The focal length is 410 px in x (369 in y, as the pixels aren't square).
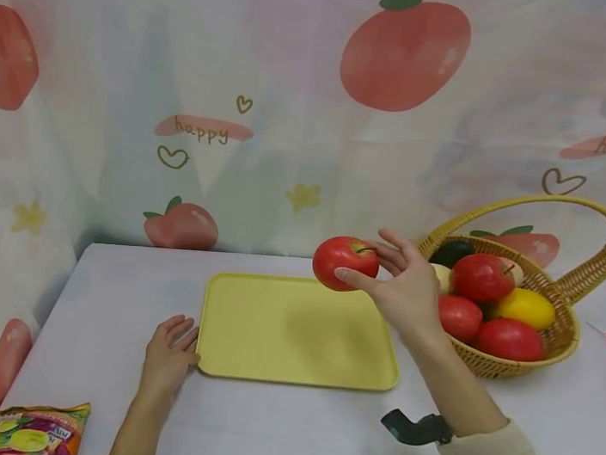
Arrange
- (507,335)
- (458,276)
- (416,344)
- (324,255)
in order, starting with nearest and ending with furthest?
(416,344)
(324,255)
(507,335)
(458,276)

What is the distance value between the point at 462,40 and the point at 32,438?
2.566ft

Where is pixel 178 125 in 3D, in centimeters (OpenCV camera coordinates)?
(-19.4, -17.9, 63.1)

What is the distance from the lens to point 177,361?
555 millimetres

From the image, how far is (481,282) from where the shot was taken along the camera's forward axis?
68.9 cm

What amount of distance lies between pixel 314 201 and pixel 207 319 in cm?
28.7

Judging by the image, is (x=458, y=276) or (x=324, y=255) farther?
(x=458, y=276)

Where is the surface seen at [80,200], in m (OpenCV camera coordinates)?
(-0.428, -0.060, 0.738)

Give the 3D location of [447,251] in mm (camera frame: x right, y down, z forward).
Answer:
(241, 47, 783)

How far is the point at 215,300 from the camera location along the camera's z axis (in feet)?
2.294

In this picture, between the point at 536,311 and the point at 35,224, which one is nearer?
the point at 35,224

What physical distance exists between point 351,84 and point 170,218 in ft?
1.380

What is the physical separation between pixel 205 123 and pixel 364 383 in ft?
1.604

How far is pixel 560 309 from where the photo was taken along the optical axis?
0.723 metres

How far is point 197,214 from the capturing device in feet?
2.534

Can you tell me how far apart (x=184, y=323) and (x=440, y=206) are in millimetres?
481

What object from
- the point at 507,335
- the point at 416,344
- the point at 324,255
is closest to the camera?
the point at 416,344

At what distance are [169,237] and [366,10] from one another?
0.543 meters

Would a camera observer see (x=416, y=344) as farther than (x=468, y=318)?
No

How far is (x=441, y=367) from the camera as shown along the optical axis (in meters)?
0.454

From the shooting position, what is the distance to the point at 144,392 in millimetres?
495

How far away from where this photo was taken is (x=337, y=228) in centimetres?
78.9

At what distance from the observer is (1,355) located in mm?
524
